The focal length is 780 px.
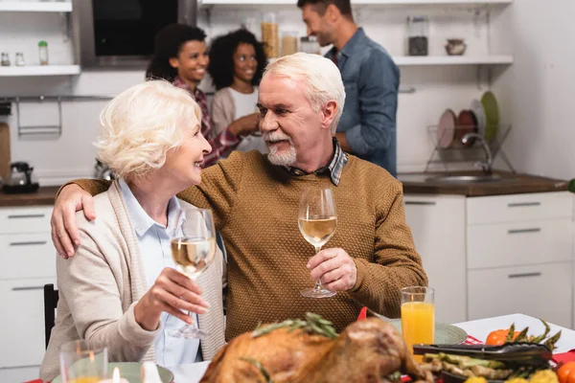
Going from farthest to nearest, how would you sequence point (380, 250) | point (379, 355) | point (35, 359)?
point (35, 359) → point (380, 250) → point (379, 355)

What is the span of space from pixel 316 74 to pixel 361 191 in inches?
13.2

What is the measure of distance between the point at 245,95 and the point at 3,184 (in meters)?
1.26

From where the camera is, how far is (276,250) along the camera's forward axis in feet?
6.75

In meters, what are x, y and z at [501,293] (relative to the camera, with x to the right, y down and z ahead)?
(1.04, 0.50, 3.81)

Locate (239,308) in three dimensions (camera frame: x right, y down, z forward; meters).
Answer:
(-0.13, 0.31, 2.06)

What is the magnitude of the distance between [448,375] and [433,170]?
3398mm

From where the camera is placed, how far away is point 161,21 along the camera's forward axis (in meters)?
4.05

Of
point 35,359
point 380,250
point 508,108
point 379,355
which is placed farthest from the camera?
point 508,108

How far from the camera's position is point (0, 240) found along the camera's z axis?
3.54m

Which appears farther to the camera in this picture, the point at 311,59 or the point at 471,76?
the point at 471,76

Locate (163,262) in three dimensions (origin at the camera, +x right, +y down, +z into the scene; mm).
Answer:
(-285, 164, 1797)

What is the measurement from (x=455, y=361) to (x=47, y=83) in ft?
10.9

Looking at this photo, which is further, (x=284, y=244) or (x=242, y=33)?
(x=242, y=33)

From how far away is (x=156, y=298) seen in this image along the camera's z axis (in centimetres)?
139

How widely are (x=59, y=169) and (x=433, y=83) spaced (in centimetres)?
216

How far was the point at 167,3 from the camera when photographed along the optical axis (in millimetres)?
4027

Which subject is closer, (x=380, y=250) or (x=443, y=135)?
(x=380, y=250)

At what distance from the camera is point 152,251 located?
5.88ft

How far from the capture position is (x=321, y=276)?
1.63 m

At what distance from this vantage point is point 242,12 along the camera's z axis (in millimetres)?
4223

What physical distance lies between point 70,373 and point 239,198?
3.29 feet

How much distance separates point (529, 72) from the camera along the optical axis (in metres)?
4.21
